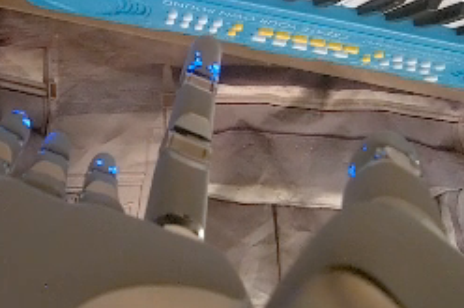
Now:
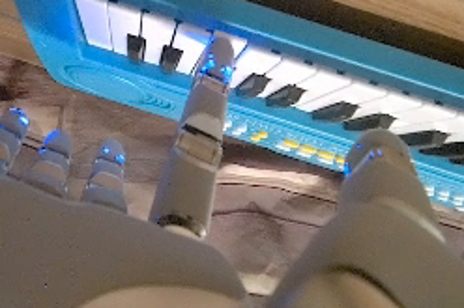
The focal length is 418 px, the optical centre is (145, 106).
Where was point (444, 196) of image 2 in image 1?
[412, 66]
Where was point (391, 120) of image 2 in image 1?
out of view
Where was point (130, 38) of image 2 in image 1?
out of view
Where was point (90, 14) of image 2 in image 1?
out of view
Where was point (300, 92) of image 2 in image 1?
out of view
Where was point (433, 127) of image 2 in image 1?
out of view
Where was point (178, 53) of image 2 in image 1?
out of view
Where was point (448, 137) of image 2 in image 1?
out of view
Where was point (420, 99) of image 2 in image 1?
out of view
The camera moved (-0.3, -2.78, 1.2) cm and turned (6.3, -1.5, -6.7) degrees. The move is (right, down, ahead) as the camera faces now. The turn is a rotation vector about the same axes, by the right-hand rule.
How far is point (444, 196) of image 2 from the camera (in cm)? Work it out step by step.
In image 1: (412, 66)
Lens distortion: small, but non-square pixels can throw off triangulation
Estimated depth ≈ 28.7 cm
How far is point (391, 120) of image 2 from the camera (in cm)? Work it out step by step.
In image 1: out of view, so can't triangulate
Estimated depth ≈ 21.1 cm
